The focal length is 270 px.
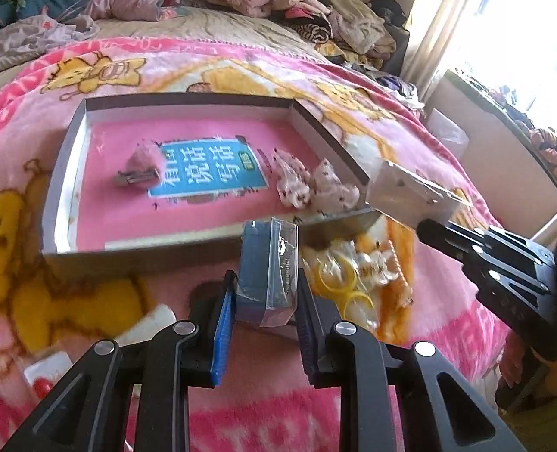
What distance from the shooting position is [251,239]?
0.372ft

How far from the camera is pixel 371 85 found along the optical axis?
2.200 feet

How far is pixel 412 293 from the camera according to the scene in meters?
0.254

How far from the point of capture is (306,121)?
35.6 cm

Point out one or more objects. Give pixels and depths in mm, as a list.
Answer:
- blue card (266, 267): 106 mm
- tray (61, 199): 162 mm
- clip (136, 176): 205 mm

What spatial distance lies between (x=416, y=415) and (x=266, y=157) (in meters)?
0.287

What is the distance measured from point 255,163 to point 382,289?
0.190 metres

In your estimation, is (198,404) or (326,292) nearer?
(198,404)

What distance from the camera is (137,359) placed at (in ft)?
0.209

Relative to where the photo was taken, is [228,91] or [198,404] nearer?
[198,404]

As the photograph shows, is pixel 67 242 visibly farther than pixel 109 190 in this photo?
No

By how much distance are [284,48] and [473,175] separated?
141.0 cm

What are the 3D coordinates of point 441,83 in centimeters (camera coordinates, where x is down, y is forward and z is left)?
(-96.8, 139.5, -115.5)

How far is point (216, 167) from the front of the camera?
0.266m

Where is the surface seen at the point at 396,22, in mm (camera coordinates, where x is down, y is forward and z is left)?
(-1551, 1457, -946)

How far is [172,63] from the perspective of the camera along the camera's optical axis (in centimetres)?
43.4

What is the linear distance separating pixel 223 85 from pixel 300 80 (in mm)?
231

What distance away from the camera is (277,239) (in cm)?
11.4
